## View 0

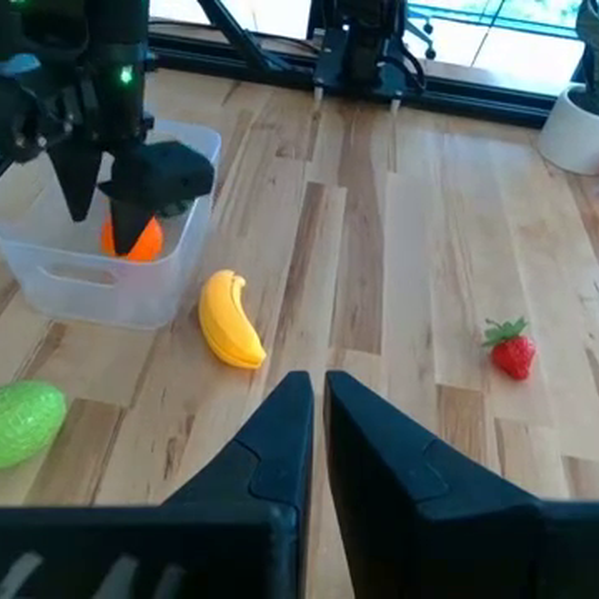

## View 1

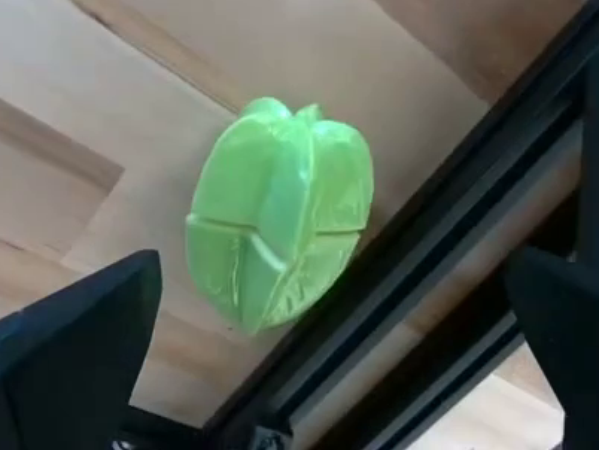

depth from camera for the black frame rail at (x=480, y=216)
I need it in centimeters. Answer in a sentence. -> The black frame rail at (x=480, y=216) sits about 16.3 cm away.
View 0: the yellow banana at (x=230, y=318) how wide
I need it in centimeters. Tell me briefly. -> Best guess: 3.6 cm.
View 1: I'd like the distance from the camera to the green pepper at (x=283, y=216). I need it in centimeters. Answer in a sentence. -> I'd say 12.7 cm.
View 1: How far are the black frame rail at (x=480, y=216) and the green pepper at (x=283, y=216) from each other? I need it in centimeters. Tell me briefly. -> About 7.5 cm.
